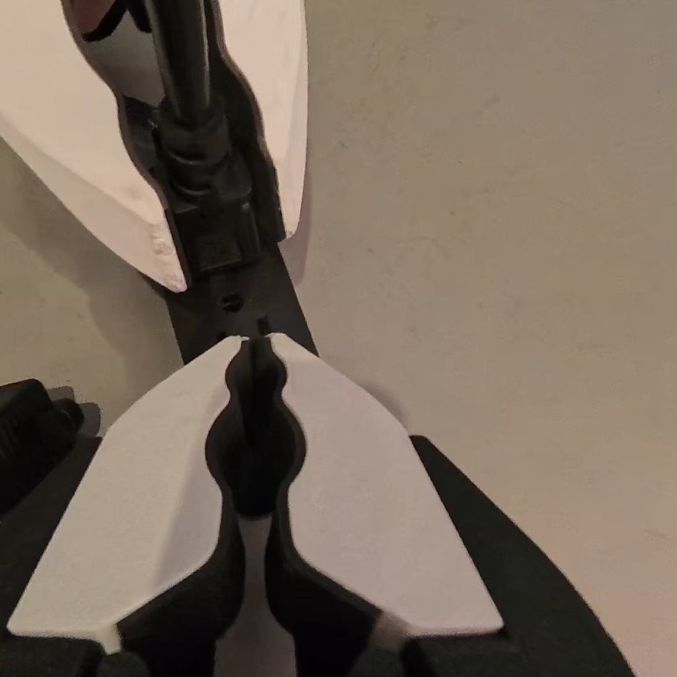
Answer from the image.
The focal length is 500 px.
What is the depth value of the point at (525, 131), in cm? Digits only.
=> 21.7
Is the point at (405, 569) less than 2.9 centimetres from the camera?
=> no
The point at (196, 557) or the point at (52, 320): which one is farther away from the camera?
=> point at (52, 320)
